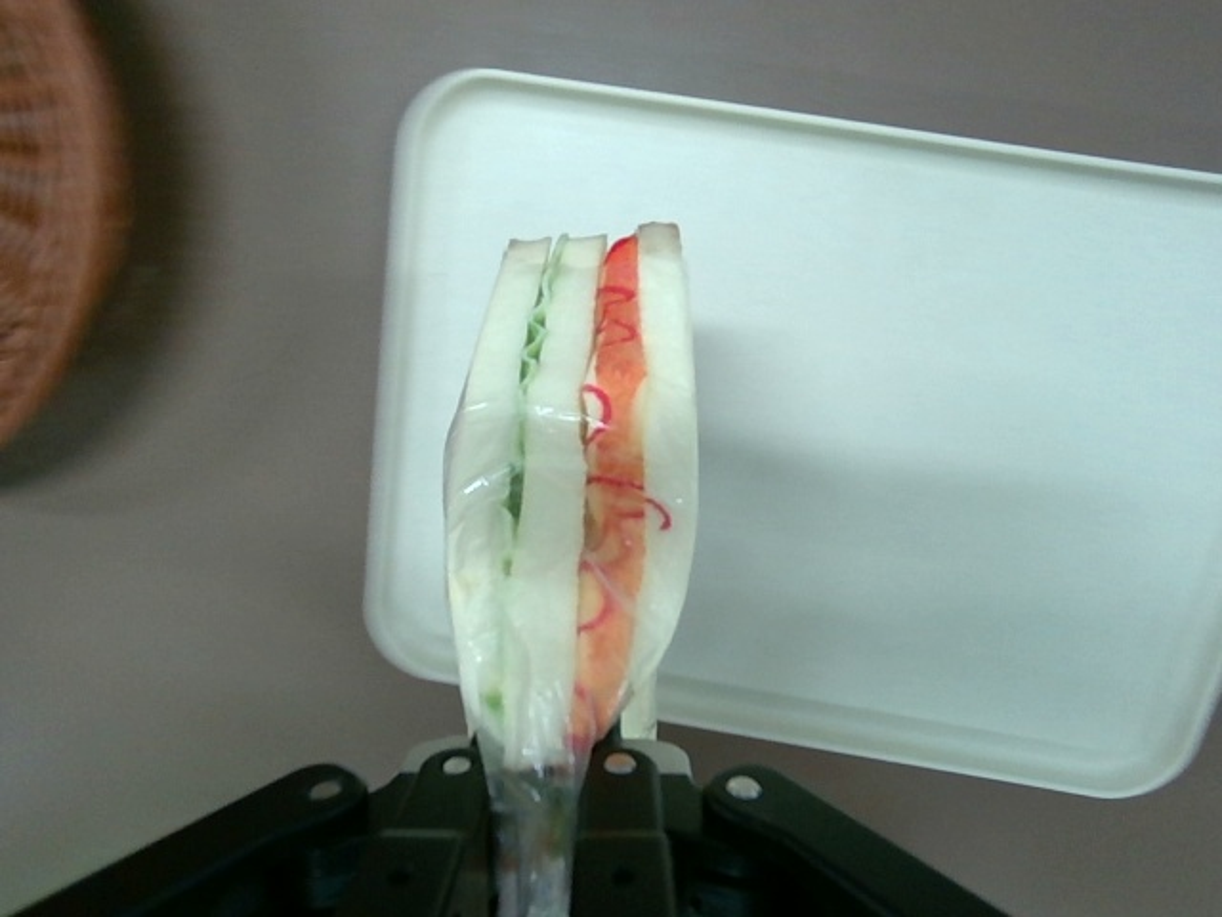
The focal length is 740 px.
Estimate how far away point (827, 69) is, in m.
0.29
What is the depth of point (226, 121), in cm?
30.6
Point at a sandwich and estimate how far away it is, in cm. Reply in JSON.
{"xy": [575, 497], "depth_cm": 13.3}
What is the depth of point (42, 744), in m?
0.40
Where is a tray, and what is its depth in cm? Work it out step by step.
Location: (955, 438)
Endpoints: (762, 738), (851, 122)
Size in the image = √((851 - 762)² + (738 - 122)²) = 622 px
Actual size ≈ 27.3 cm
Distance from the camera = focal length · actual size / size in the image = 740 · 27.3 / 622 = 32.5 cm
